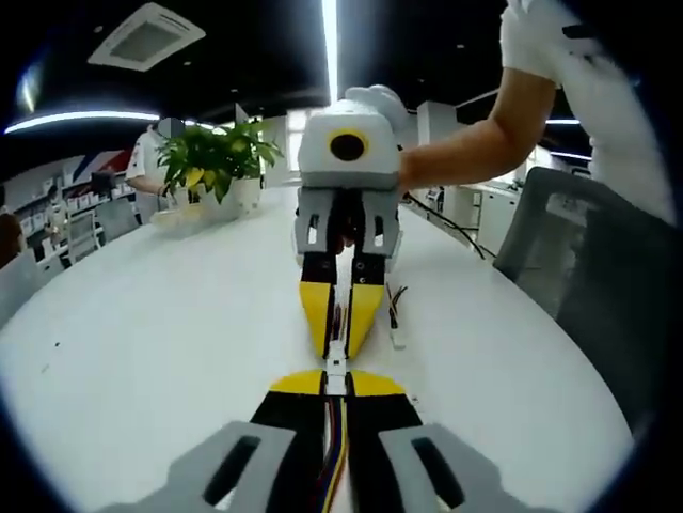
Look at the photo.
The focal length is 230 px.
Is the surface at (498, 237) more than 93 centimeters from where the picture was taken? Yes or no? Yes.
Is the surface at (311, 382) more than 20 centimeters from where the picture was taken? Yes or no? No.
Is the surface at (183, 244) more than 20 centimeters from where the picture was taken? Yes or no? Yes.
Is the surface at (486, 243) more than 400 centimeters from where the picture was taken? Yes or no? No.
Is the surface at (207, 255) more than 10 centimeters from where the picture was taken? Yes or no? Yes.
